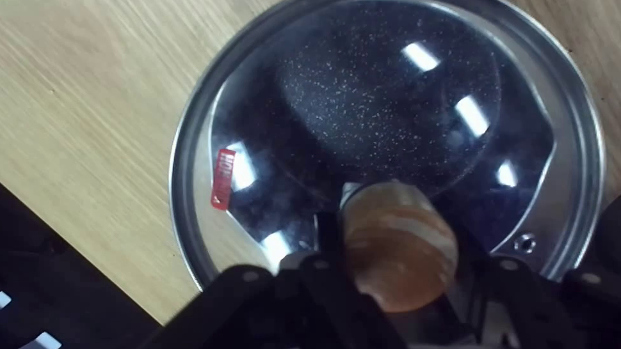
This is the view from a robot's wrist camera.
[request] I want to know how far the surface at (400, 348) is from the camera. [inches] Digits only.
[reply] 3
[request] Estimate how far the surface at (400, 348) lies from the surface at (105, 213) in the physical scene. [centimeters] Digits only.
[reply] 36
